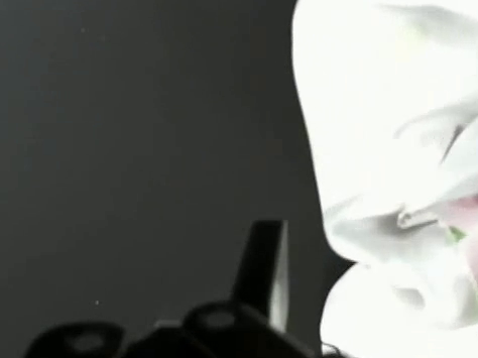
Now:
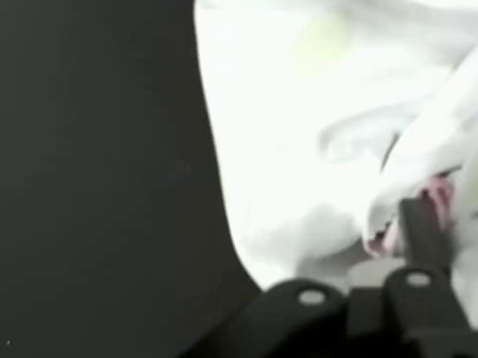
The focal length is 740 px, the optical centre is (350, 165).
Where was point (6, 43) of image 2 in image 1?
[123, 41]
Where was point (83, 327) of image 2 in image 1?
[165, 290]
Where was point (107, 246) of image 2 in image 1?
[193, 219]
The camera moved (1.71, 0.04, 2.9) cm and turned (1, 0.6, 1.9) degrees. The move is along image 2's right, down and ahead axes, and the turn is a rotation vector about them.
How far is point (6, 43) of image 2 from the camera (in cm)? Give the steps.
Match in image 1: (123, 41)
Lens distortion: small
Without the rotation = (123, 41) rotated by (-1, -0.6, -1.9) degrees = (111, 62)
Shift in x = 111 - 6 = 105 px
Pixels from centre = 111 - 350 = -239 px
Depth = (focal length * move right - pixels from centre * move ahead) / shift = (740 * 1.71 - (-239) * 2.9) / 105 = (1265.4 - (-693.1)) / 105 = 1958.5 / 105 = 18.7 cm
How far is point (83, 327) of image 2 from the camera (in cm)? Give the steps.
Match in image 1: (165, 290)
Lens distortion: small
Without the rotation = (165, 290) rotated by (-1, -0.6, -1.9) degrees = (161, 310)
Shift in x = 161 - 83 = 78 px
Pixels from centre = 161 - 350 = -189 px
Depth = (focal length * move right - pixels from centre * move ahead) / shift = (740 * 1.71 - (-189) * 2.9) / 78 = (1265.4 - (-548.1)) / 78 = 1813.5 / 78 = 23.2 cm
